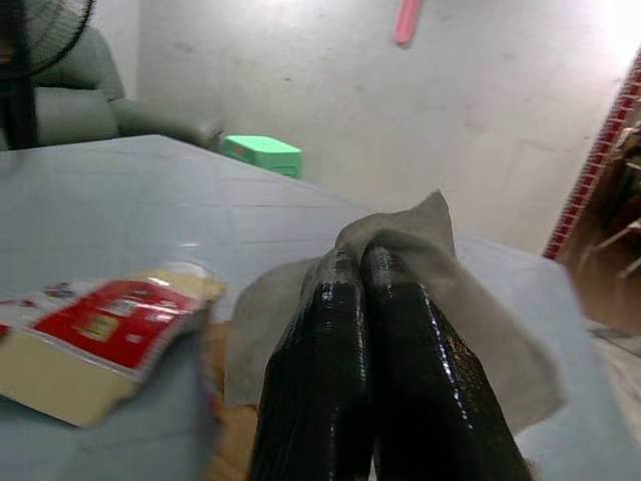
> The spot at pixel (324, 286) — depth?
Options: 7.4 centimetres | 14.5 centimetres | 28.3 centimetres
7.4 centimetres
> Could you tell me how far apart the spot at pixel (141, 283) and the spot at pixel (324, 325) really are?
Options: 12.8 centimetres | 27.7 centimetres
27.7 centimetres
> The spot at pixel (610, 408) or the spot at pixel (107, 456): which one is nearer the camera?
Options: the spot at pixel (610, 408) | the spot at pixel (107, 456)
the spot at pixel (107, 456)
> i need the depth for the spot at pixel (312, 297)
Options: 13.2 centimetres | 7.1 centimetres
7.1 centimetres
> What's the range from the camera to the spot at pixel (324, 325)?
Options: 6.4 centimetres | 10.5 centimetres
6.4 centimetres
